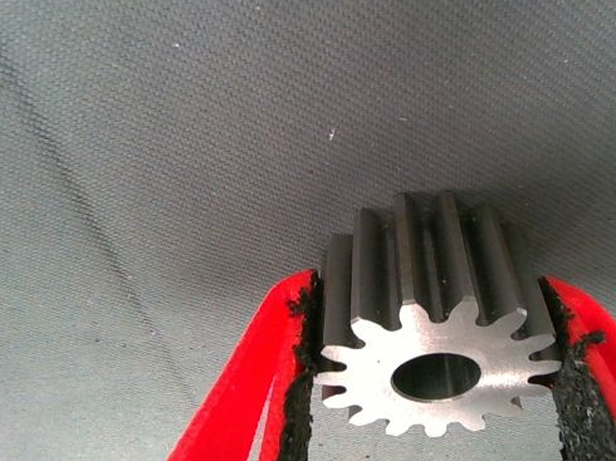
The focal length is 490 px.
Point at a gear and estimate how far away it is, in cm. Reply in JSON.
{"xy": [450, 341], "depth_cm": 7.5}
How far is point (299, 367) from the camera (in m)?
0.073
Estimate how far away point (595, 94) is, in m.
0.078
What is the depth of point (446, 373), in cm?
8.9
